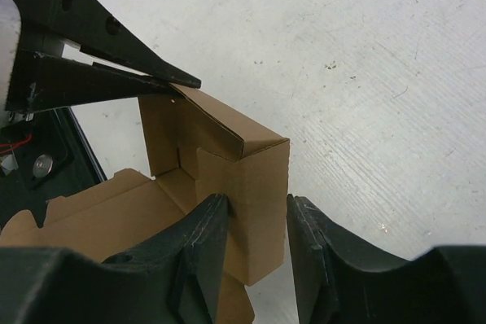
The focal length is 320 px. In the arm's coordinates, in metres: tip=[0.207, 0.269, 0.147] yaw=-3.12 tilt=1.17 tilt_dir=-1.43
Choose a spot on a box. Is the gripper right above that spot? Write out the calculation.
Box: at (94, 220)
Where the gripper would land: (252, 189)
Error right in the picture: about -0.123 m
Error up in the picture: about -0.008 m
Picture right, in the arm's axes = (cos(yaw), sin(yaw)) = (cos(-3.12), sin(-3.12)) = (-1.000, -0.022)
Picture up, in the arm's axes = (-sin(yaw), cos(yaw)) = (0.022, -1.000)
Move = error right * picture right + error up * picture up = -0.123 * (-1.000, -0.022) + (-0.008) * (0.022, -1.000) = (0.123, 0.011) m
New position = tip + move = (0.207, 0.269) + (0.123, 0.011) = (0.330, 0.280) m
Length of the move = sqrt(0.123^2 + 0.011^2) = 0.123 m
Lined up (within 0.02 m)? 0.123 >= 0.02, so no
